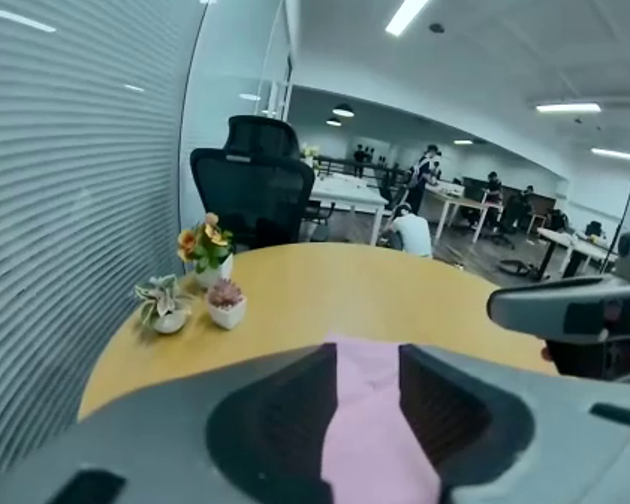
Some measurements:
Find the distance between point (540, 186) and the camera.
approx. 3.899 m
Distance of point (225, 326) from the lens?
approx. 0.391 m
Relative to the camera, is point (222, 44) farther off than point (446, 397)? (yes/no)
yes
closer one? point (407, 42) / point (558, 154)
point (407, 42)
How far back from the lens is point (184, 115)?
approx. 0.729 m
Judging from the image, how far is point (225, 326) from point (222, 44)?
approx. 1.156 m
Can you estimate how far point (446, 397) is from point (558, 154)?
approx. 7.330 m
